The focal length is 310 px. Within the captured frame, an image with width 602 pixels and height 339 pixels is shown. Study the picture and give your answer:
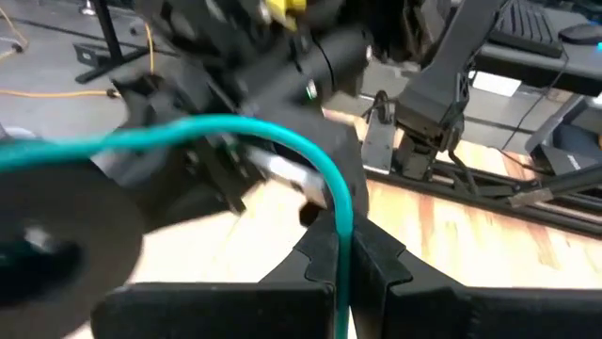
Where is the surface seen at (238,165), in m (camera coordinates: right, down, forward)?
(-0.029, -0.003, 0.136)

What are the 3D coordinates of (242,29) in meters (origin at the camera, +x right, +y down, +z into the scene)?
(-0.025, -0.059, 0.125)

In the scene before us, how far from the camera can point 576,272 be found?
387mm

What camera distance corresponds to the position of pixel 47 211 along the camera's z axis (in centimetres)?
8.9

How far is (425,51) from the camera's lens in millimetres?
214

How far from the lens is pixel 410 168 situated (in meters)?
0.454

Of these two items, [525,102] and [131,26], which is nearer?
[525,102]

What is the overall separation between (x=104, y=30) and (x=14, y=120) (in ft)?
3.139

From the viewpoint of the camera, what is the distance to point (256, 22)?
12.7 centimetres

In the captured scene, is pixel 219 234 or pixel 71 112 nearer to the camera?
pixel 219 234

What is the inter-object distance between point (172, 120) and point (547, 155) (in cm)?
61.4

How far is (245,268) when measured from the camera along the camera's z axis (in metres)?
0.350

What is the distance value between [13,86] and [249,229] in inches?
105.51

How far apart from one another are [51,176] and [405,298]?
0.100 metres

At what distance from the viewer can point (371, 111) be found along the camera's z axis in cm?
60.3

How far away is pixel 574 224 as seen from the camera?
0.435m

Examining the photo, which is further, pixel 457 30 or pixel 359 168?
pixel 457 30

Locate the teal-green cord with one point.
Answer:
(281, 141)
